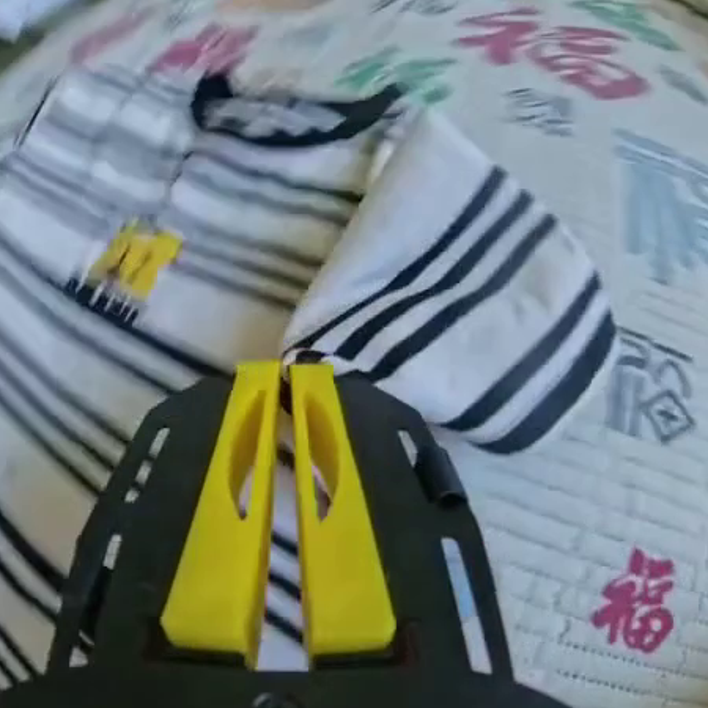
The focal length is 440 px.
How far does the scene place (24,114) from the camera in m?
0.465

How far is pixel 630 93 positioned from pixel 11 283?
0.644m

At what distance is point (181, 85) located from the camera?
0.422m

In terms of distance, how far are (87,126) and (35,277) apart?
0.719ft

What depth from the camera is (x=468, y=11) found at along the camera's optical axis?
1.597ft

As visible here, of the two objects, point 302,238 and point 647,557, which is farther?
point 302,238

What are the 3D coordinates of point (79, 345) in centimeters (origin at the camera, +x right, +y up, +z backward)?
(-19.1, 0.8, -26.9)

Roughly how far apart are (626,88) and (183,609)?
1.902ft

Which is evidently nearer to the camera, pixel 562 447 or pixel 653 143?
pixel 562 447

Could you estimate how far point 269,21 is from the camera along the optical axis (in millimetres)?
503

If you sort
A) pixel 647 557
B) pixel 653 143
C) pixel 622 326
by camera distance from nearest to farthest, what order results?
pixel 647 557 → pixel 622 326 → pixel 653 143

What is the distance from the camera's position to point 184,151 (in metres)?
0.355

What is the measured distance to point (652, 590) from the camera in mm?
189

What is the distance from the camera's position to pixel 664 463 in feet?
0.721

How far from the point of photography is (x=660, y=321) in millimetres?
261

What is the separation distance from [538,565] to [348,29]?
1.907ft

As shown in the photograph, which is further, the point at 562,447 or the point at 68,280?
the point at 68,280

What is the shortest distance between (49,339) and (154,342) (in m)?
0.094

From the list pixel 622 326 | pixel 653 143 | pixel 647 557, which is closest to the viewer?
pixel 647 557

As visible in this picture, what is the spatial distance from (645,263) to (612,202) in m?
0.060

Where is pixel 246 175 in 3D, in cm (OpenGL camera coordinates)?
(-8.3, 14.5, -33.1)

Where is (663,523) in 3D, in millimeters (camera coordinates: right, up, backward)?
(176, -89, -205)

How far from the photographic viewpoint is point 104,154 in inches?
14.57
